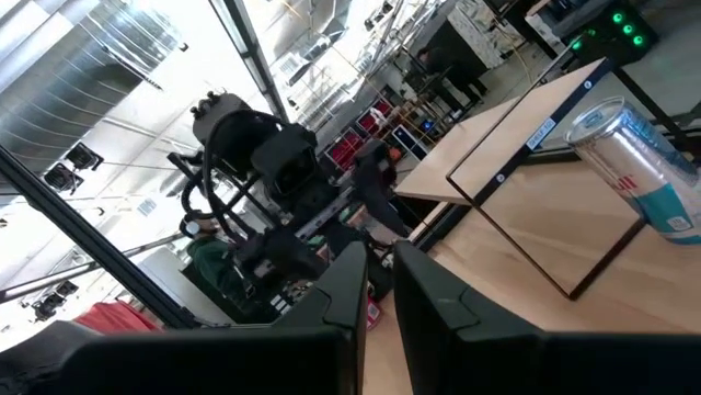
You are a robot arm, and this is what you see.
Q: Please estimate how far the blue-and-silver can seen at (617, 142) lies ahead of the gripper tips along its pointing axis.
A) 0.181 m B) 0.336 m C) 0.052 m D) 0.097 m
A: A)
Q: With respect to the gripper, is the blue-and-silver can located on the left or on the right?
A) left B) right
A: B)
